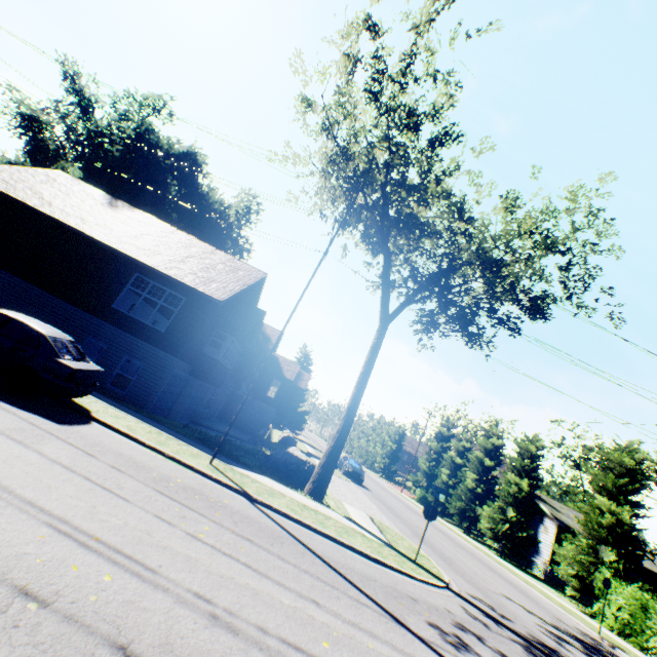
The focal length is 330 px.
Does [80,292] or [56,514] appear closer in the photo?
[56,514]

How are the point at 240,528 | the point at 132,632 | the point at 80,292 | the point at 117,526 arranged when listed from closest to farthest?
the point at 132,632 → the point at 117,526 → the point at 240,528 → the point at 80,292

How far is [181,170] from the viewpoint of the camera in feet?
129

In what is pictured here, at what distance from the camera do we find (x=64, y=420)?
796 centimetres

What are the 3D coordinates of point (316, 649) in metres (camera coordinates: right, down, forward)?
(-0.15, 4.14, 4.24)

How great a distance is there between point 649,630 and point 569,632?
7.11 metres

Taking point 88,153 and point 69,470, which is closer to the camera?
point 69,470

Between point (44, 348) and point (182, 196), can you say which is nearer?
point (44, 348)

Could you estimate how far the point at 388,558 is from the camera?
31.6 ft

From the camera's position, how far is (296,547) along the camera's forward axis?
730cm

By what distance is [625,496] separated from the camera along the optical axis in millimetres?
20703

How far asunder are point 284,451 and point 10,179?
21.4m

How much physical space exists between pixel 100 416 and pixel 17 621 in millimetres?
7729

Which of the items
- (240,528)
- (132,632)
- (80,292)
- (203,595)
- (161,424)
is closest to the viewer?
(132,632)

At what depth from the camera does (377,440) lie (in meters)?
72.4

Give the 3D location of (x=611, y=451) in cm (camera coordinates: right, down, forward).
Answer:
(1816, 788, 2109)

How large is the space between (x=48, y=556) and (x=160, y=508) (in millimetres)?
2491

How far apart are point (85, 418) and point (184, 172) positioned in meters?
39.7

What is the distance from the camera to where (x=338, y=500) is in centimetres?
1516

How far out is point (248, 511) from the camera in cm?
809

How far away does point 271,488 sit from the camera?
36.3 ft

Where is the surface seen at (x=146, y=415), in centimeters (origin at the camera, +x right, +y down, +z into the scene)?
(-730, 347, 1316)

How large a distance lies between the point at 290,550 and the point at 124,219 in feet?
70.4
